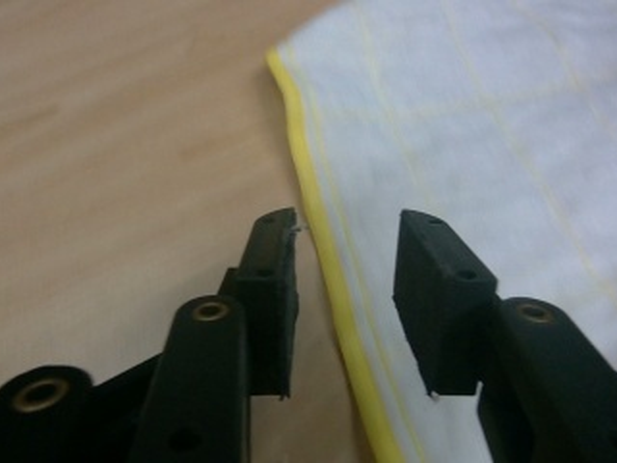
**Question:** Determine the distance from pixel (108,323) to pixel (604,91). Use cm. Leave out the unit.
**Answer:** 23.4

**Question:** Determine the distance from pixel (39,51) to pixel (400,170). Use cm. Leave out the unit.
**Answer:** 18.2

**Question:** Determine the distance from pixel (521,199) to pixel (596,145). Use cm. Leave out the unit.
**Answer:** 4.8

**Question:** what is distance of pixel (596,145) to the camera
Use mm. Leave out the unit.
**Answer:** 179

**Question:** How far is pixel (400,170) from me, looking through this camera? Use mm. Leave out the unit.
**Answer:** 171

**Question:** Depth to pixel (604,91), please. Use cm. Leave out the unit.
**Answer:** 19.4

